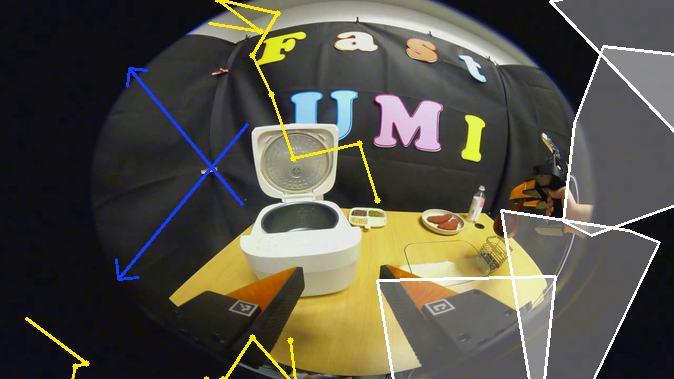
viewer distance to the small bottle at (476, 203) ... 55.8 centimeters.
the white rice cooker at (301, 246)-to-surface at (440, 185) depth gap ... 49.9 centimeters.
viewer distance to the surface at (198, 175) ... 65.5 centimeters.
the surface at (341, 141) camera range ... 75.3 centimeters.
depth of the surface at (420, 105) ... 63.2 centimeters.
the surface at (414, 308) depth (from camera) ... 7.1 centimeters.
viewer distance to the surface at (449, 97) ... 57.4 centimeters.
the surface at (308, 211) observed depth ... 50.2 centimeters.
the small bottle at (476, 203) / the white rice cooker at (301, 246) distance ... 73.7 centimeters.
